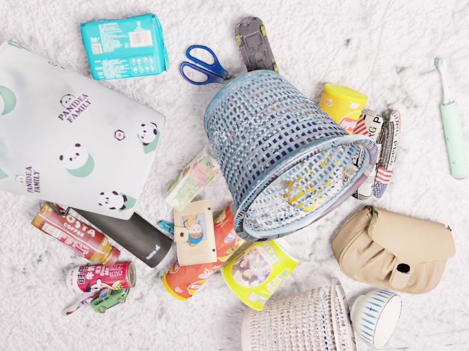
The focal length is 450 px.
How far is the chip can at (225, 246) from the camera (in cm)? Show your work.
Edges: (235, 210), (164, 286)
Real size across the line of sight ≈ 20.1 cm
Apparent size = sqrt((235 - 164)^2 + (286 - 210)^2) = 104 px
Distance from the camera = focal length * real size / apparent size = 450 * 20.1 / 104 = 87.0 cm
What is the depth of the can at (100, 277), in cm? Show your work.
Edges: (65, 280), (135, 274)
Real size across the line of sight ≈ 14.3 cm
Apparent size = sqrt((135 - 65)^2 + (280 - 274)^2) = 70 px
Distance from the camera = focal length * real size / apparent size = 450 * 14.3 / 70 = 91.9 cm
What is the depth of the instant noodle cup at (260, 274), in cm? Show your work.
Edges: (234, 293), (292, 247)
Real size across the line of sight ≈ 14.0 cm
Apparent size = sqrt((292 - 234)^2 + (293 - 247)^2) = 74 px
Distance from the camera = focal length * real size / apparent size = 450 * 14.0 / 74 = 85.1 cm
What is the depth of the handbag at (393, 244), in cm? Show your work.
Edges: (332, 238), (445, 266)
Real size across the line of sight ≈ 21.4 cm
Apparent size = sqrt((445 - 332)^2 + (266 - 238)^2) = 116 px
Distance from the camera = focal length * real size / apparent size = 450 * 21.4 / 116 = 83.0 cm
